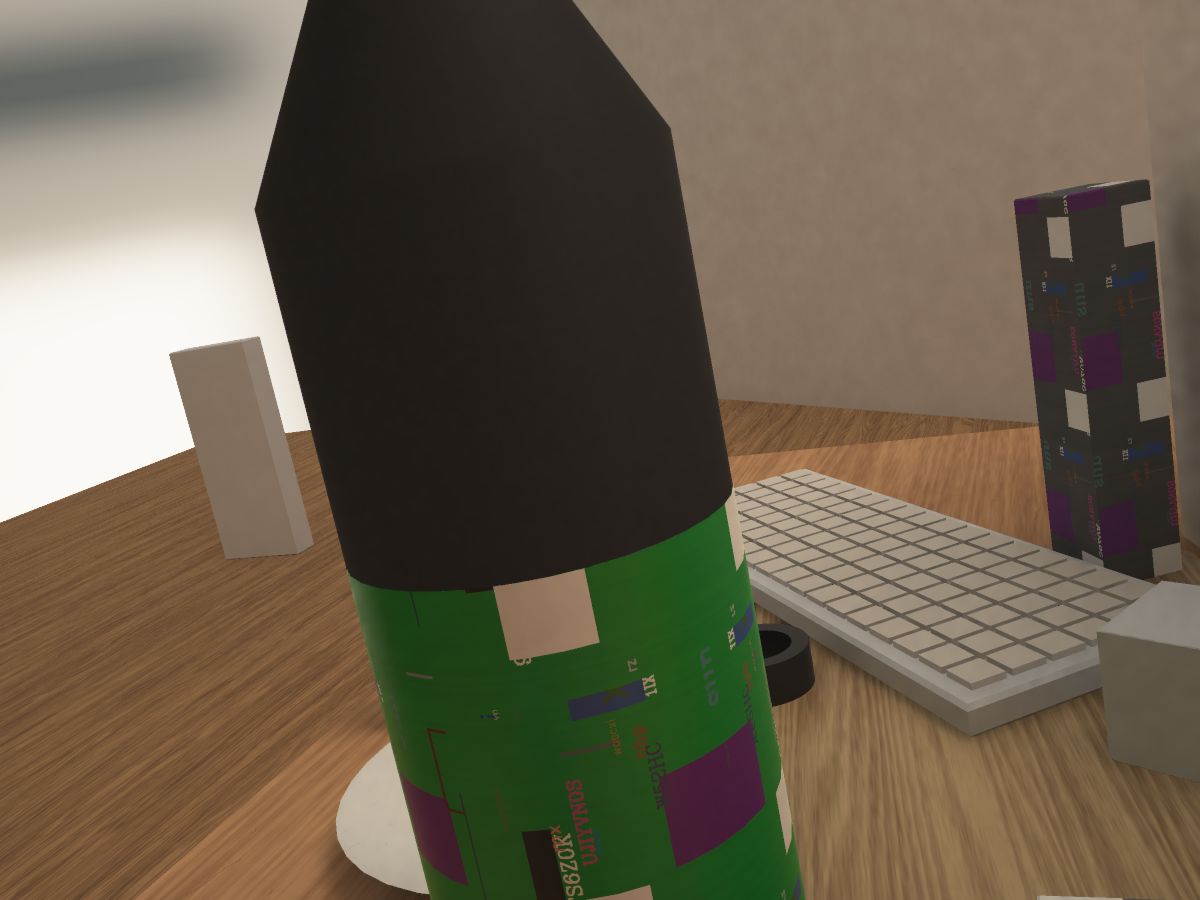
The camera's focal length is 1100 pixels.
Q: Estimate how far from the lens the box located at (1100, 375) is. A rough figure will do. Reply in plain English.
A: 501mm or so.
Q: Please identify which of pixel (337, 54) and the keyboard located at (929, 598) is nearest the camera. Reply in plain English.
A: Pixel (337, 54) is in front.
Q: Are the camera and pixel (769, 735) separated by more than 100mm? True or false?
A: true
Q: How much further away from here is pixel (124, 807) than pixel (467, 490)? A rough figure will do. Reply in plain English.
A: Depth difference is 1778mm.
